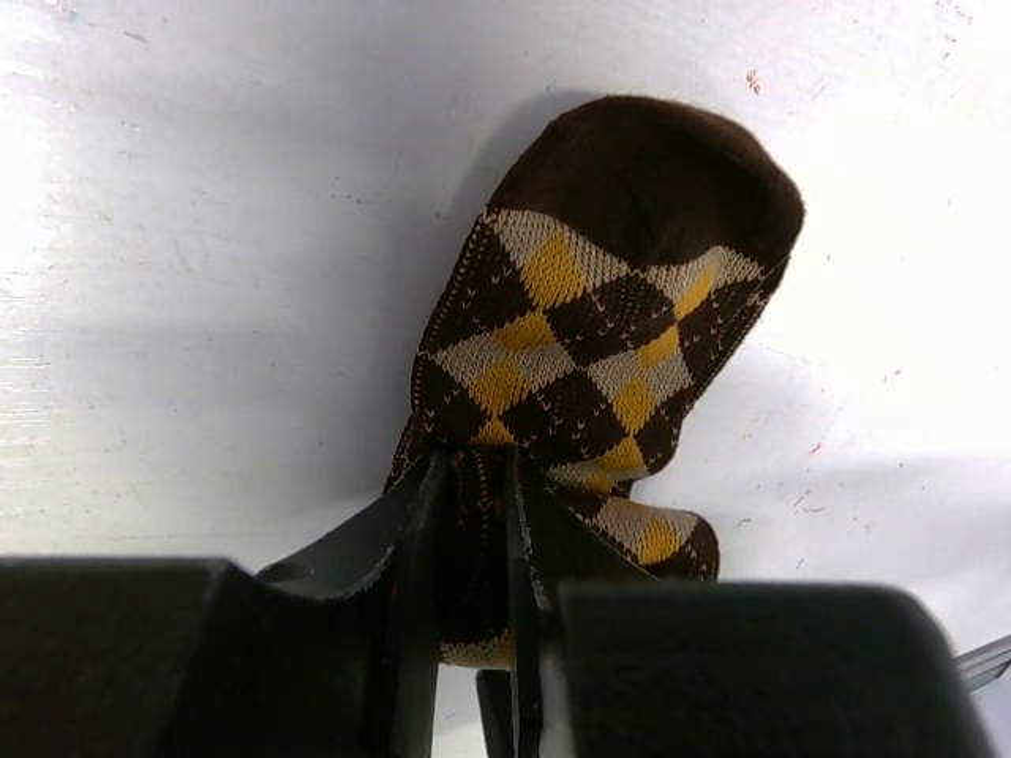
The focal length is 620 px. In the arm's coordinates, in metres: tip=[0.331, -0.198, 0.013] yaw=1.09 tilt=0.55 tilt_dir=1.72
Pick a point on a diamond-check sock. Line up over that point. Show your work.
Diamond-check sock: at (608, 300)
Spot straight below the gripper: (478, 456)
Gap right in the picture ≈ 0.029 m
Gap up in the picture ≈ 0.038 m
Picture right, in the arm's axes = (cos(yaw), sin(yaw)) = (cos(1.09), sin(1.09)) = (0.462, 0.887)
Picture up, in the arm's axes = (-sin(yaw), cos(yaw)) = (-0.887, 0.462)
Move = gap right · picture right + gap up · picture up = 0.029 · (0.462, 0.887) + 0.038 · (-0.887, 0.462) = (-0.020, 0.043) m
Goal = tip + move = (0.331, -0.198) + (-0.020, 0.043) = (0.311, -0.155) m
Distance to move = √((-0.020)² + 0.043²) = 0.047 m
Lined up before moving (within 0.02 m)? 0.047 ≥ 0.02, so no
